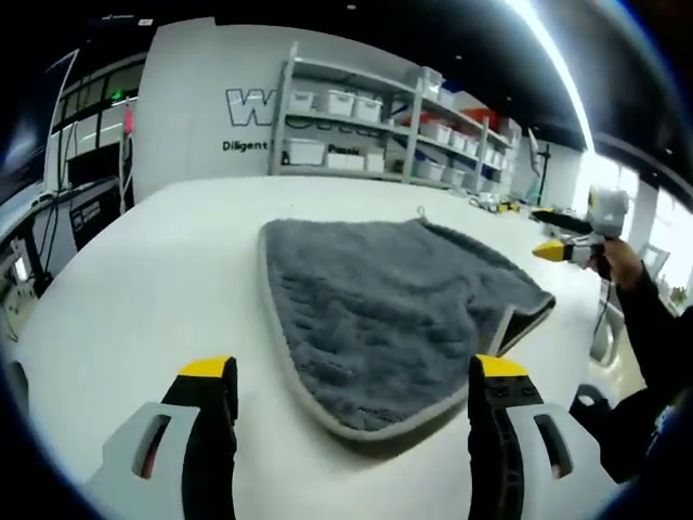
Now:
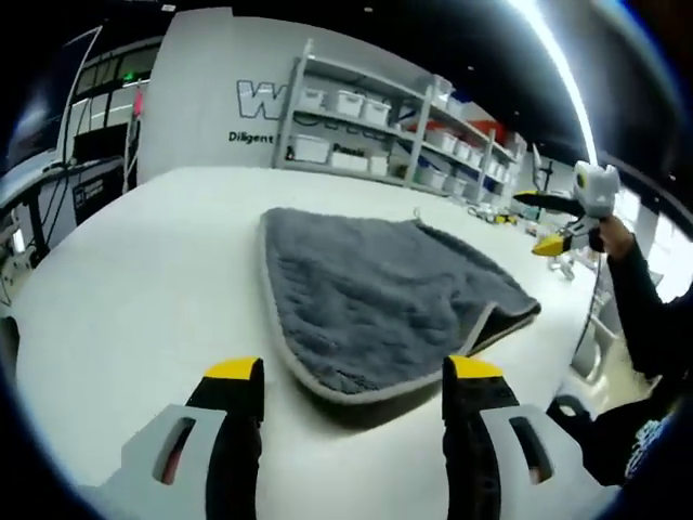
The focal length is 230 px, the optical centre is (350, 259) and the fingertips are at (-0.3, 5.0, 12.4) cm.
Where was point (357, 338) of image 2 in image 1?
[374, 362]
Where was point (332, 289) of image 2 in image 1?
[342, 308]
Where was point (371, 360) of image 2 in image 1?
[391, 384]
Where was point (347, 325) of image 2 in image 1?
[361, 348]
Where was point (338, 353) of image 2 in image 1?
[356, 382]
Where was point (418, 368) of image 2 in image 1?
[441, 389]
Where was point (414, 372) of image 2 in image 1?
[437, 393]
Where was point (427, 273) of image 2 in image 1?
[439, 278]
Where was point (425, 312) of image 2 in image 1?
[441, 324]
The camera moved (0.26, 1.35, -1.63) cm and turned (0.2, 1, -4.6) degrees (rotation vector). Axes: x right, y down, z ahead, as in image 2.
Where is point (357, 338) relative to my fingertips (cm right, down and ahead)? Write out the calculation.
Match in image 1: (374, 362)
Lens distortion: too large to triangulate
Depth ~ 15.8 cm
Right of the camera ~ 0.6 cm
Down from the camera ~ 5.7 cm
From the fingertips = (right, down, depth) - fingertips = (0.6, 5.7, 15.8) - (-0.3, 5.0, 12.4) = (0.9, 0.7, 3.4) cm
Would the fingertips close on that exact spot? no
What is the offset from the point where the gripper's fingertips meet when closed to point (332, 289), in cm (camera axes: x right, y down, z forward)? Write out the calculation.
Match in image 1: (342, 308)
Lens distortion: small
Corrected for the turn = (342, 308) rotated by (-0.2, -1, 4.6) degrees = (334, 308)
Disparity in y = 308 - 289 = 19 px
Pixels from centre = 308 - 259 = 49 px
Depth = (focal length * move down - pixels from centre * move ahead) / disparity = (230 * 1.35 - 49 * (-1.63)) / 19 = (310.5 - (-79.87)) / 19 = 390.37 / 19 = 20.5 cm
Right of the camera = (x - centre x) * depth / focal length = (332 - 350) * 20.5 / 230 = -1.6 cm
Down from the camera = (y - centre y) * depth / focal length = (289 - 259) * 20.5 / 230 = 2.7 cm
From the fingertips = (right, down, depth) - fingertips = (-1.6, 2.7, 20.5) - (-0.3, 5.0, 12.4) = (-1.3, -2.3, 8.1) cm
Would the fingertips close on that exact spot? no
